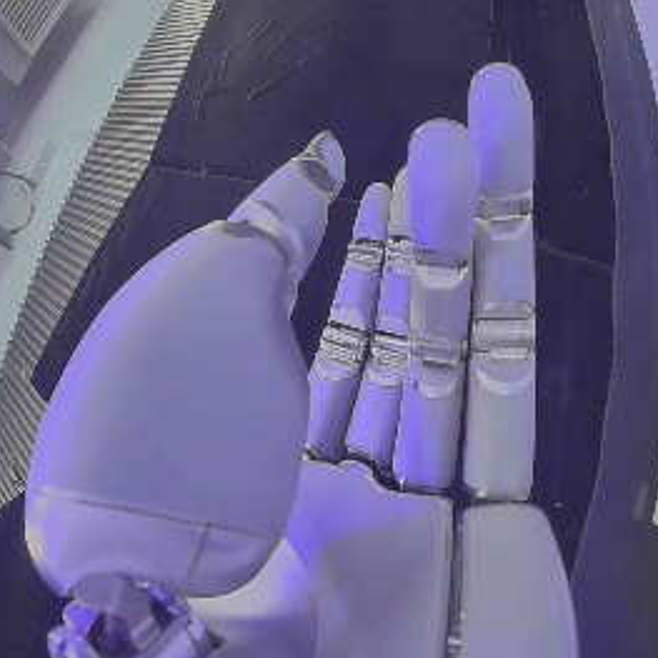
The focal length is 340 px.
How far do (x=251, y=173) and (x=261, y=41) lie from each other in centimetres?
42.0

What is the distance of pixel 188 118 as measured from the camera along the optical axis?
96.3cm

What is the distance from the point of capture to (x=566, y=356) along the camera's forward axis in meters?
0.64

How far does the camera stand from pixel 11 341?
1.05 metres

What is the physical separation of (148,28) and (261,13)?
2.300 ft

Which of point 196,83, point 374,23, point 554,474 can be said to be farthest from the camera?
point 196,83

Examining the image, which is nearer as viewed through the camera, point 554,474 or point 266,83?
point 554,474

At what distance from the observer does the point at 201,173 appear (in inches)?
35.76

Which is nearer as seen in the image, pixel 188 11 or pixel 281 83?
pixel 281 83

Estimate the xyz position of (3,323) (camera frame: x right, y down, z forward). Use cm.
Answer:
(-140.0, 4.4, 104.7)

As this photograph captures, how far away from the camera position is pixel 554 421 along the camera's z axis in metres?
0.62

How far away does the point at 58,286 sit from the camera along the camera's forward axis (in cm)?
103.3

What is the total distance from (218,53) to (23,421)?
4.442ft

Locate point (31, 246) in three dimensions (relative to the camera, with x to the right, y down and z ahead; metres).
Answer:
(-1.284, -0.244, 1.087)

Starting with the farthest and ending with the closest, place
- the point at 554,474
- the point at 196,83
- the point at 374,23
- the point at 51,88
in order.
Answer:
1. the point at 51,88
2. the point at 196,83
3. the point at 374,23
4. the point at 554,474

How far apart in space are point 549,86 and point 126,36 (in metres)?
1.76

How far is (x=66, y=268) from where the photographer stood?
1039mm

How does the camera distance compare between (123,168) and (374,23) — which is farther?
(123,168)

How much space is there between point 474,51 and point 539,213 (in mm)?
379

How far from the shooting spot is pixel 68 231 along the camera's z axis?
1075 millimetres

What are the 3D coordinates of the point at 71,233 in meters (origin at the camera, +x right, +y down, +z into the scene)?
(-1.013, -0.274, 1.066)

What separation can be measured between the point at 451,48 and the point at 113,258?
1.13 m

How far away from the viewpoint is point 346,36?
0.83 m
